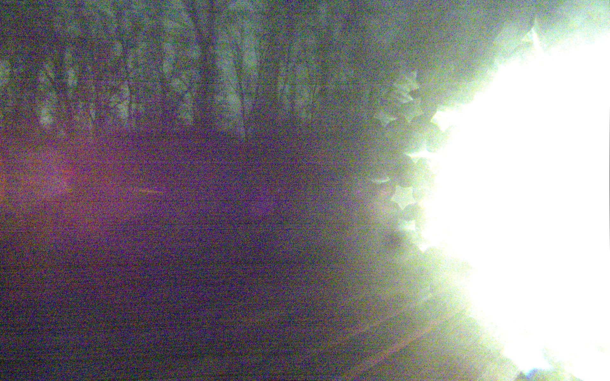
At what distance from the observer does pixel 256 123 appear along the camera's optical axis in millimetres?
7806

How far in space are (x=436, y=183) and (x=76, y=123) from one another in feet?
79.4

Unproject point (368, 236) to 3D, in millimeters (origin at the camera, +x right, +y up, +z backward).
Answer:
(1945, -1377, -9105)

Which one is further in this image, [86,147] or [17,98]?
[17,98]

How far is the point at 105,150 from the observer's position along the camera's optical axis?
6.24m

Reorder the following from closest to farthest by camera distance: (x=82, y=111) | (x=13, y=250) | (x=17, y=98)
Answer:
(x=13, y=250) < (x=17, y=98) < (x=82, y=111)

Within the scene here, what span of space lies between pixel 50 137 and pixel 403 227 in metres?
38.7

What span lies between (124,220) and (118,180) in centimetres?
257

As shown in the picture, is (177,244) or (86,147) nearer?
(86,147)

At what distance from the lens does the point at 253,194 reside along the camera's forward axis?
6571 mm

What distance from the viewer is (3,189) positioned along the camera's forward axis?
7.72m

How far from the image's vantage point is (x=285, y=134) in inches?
343

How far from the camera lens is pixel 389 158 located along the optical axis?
11792 millimetres

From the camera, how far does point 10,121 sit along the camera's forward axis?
498 inches

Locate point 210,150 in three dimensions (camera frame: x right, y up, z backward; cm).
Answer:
(-201, 77, -699)

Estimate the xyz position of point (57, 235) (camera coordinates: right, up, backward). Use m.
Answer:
(-3.61, -0.69, -4.66)

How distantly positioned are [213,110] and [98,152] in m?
2.46

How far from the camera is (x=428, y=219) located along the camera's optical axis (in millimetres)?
11257

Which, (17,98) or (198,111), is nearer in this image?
(198,111)

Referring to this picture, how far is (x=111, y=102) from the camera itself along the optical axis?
19.6 feet

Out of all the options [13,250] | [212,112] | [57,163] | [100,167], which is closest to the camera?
[13,250]

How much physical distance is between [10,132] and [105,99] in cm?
1053

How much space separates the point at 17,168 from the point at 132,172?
3.52 metres
